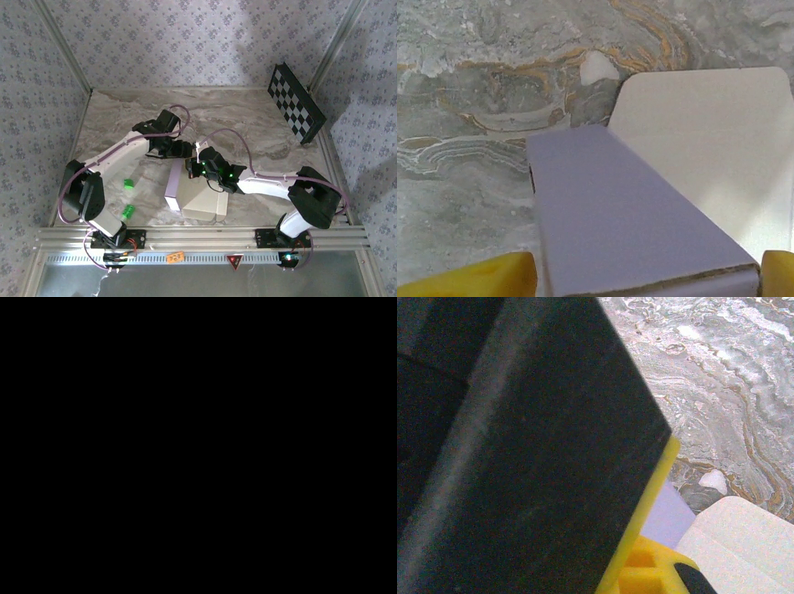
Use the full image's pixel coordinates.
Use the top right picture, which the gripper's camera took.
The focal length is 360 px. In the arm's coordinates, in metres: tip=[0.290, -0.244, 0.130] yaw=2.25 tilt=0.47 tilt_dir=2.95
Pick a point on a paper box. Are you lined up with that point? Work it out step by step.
Paper box: pixel (720, 155)
Going straight down, the gripper lands at: (647, 272)
Gap right in the image ≈ 0.096 m
Gap up in the image ≈ 0.002 m
Image right, in the arm's axes = (cos(yaw), sin(yaw)) = (cos(2.25), sin(2.25)) = (-0.628, 0.778)
Image up, in the arm's axes = (-sin(yaw), cos(yaw)) = (-0.778, -0.628)
Move = gap right · image right + gap up · image up = 0.096 · (-0.628, 0.778) + 0.002 · (-0.778, -0.628) = (-0.062, 0.073) m
Target = tip + move = (0.290, -0.244) + (-0.062, 0.073) = (0.228, -0.171) m
Distance to move = √((-0.062)² + 0.073²) = 0.096 m
Lined up (within 0.02 m)? 0.096 ≥ 0.02, so no
